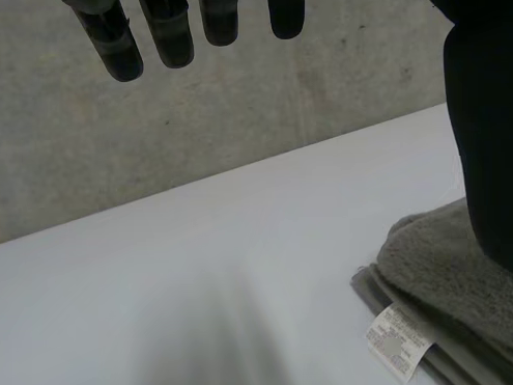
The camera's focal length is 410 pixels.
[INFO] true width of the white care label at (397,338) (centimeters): 4.1
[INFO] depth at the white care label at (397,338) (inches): 10.3
